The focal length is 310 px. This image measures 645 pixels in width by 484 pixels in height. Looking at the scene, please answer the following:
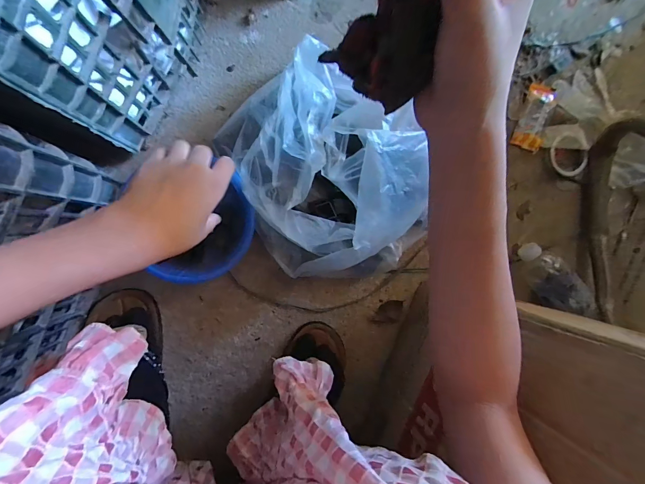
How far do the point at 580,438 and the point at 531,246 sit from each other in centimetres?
35.5

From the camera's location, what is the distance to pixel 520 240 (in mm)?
553

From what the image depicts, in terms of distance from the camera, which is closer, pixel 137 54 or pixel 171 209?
pixel 171 209

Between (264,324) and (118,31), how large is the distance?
398 mm

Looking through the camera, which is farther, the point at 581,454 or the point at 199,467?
the point at 199,467

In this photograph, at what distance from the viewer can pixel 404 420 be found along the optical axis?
401 millimetres

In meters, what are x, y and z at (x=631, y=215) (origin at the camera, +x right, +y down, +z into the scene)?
(0.587, -0.050, 0.597)

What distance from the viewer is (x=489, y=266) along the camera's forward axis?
0.217 metres

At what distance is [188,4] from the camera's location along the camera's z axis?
39.6cm

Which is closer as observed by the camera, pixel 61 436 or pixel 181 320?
pixel 61 436

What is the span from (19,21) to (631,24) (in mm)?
915

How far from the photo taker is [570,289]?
1.689ft

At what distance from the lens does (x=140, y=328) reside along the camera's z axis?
414 millimetres

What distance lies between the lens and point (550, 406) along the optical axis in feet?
0.794

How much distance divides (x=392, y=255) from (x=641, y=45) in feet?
2.243

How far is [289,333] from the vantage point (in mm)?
494

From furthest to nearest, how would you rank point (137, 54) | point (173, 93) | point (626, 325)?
point (626, 325) > point (173, 93) > point (137, 54)

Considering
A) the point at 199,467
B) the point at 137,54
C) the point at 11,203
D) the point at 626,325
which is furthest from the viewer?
the point at 626,325

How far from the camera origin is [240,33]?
466mm

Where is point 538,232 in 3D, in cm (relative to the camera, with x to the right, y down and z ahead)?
(38.5, -1.8, 56.1)

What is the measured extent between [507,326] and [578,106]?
0.546 meters

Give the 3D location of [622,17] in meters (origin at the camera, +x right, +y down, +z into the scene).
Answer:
(0.556, -0.417, 0.583)

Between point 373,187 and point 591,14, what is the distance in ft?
1.999
